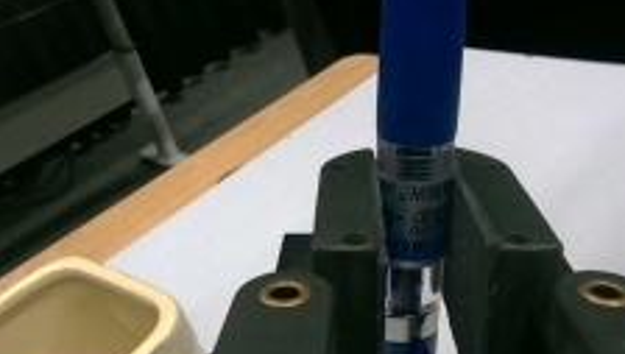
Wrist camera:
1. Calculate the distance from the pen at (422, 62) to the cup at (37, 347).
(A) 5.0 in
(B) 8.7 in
B
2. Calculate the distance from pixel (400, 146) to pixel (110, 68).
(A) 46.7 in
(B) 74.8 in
B
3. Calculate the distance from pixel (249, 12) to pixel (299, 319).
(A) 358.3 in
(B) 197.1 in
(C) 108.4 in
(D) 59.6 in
C
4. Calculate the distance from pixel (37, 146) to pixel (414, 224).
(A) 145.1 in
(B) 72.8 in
B
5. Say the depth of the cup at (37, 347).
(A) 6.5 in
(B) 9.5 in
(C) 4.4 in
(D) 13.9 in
B
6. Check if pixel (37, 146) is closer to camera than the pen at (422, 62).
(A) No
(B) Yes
A
